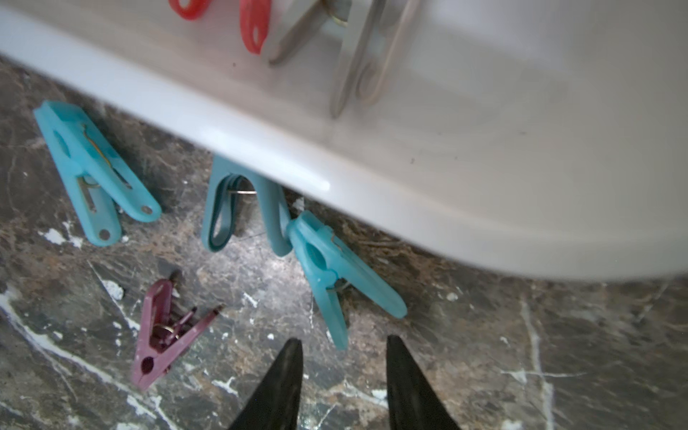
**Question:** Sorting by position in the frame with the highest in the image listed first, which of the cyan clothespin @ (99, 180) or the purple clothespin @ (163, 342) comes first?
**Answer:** The cyan clothespin.

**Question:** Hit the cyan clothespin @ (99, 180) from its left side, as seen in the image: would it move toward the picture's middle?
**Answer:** Yes.

